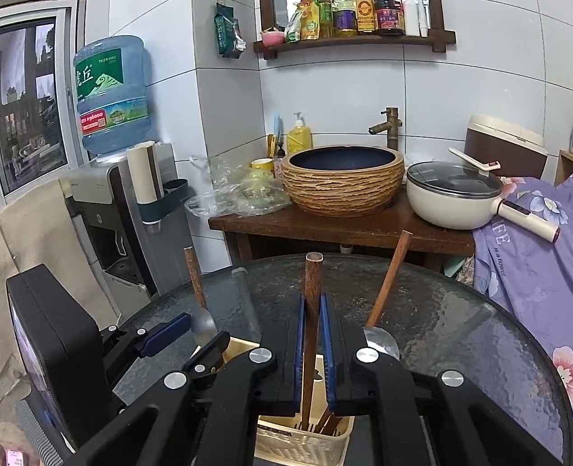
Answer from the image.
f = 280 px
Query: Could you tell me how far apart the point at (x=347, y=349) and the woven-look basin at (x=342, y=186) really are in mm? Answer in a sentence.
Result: The real-world distance between the point at (x=347, y=349) and the woven-look basin at (x=342, y=186) is approximately 641 mm.
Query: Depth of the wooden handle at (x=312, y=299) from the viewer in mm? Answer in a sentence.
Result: In this image, the depth of the wooden handle at (x=312, y=299) is roughly 122 mm.
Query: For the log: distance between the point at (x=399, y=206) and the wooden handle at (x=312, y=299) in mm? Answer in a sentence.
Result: The actual distance between the point at (x=399, y=206) and the wooden handle at (x=312, y=299) is close to 761 mm.
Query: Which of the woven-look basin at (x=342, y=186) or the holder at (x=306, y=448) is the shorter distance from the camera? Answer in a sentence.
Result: Between the woven-look basin at (x=342, y=186) and the holder at (x=306, y=448), the lens is nearest to the holder.
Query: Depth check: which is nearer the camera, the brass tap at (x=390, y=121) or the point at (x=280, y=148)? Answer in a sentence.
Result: Measured from the camera, the closer of the brass tap at (x=390, y=121) and the point at (x=280, y=148) is the brass tap at (x=390, y=121).
